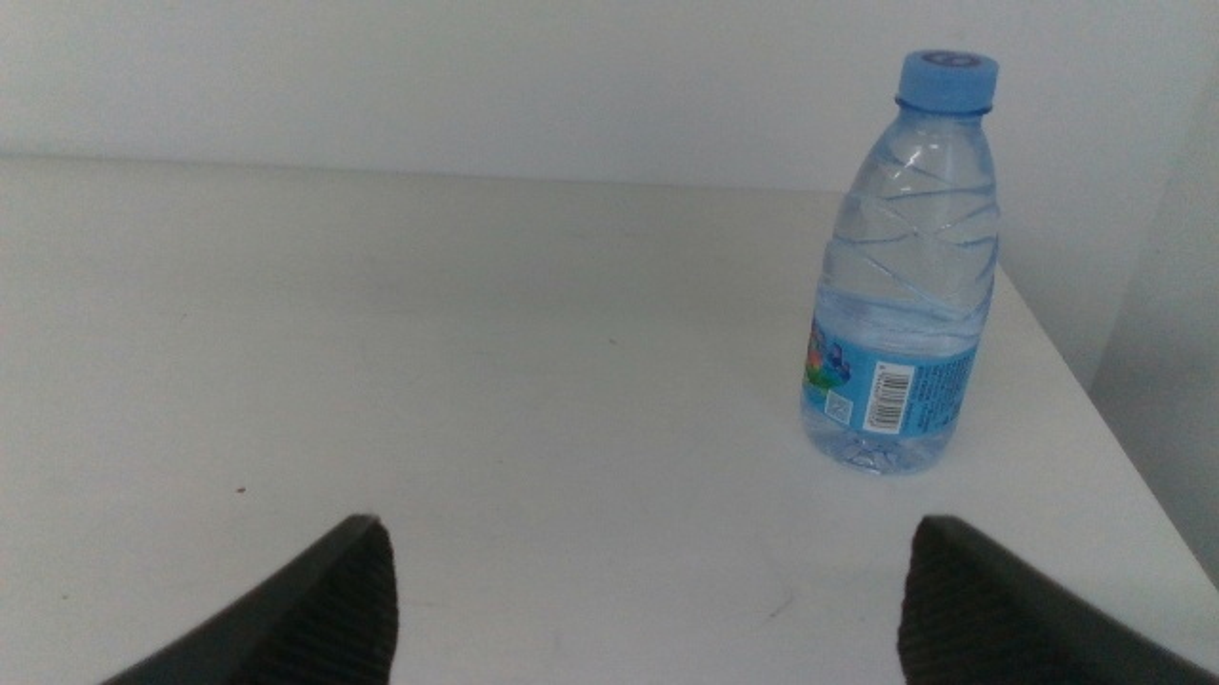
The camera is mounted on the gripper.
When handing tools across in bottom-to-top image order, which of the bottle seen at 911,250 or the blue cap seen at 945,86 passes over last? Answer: the blue cap
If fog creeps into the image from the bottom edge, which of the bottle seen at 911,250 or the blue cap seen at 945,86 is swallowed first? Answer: the bottle
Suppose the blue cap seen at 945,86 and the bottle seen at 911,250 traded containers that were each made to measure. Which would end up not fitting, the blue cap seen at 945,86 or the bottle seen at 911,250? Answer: the bottle
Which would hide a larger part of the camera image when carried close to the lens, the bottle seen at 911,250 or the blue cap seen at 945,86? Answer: the bottle
